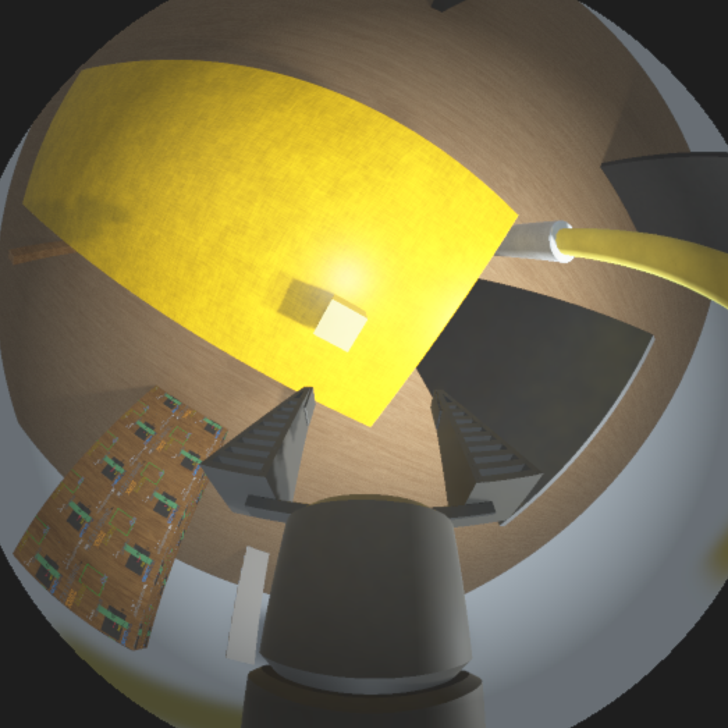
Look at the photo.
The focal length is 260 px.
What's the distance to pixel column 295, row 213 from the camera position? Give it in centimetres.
The distance from the camera to pixel column 295, row 213 is 36.4 cm.

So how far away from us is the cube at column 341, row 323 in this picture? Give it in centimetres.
The depth of the cube at column 341, row 323 is 38.2 cm.

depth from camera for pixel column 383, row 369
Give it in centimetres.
The range from the camera to pixel column 383, row 369 is 48.3 cm.

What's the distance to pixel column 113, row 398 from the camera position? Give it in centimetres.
Pixel column 113, row 398 sits 129.6 cm from the camera.

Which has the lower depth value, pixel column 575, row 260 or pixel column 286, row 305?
Of pixel column 575, row 260 and pixel column 286, row 305, the lower depth value goes to pixel column 286, row 305.

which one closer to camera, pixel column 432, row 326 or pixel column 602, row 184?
Between pixel column 432, row 326 and pixel column 602, row 184, the lens is nearest to pixel column 432, row 326.

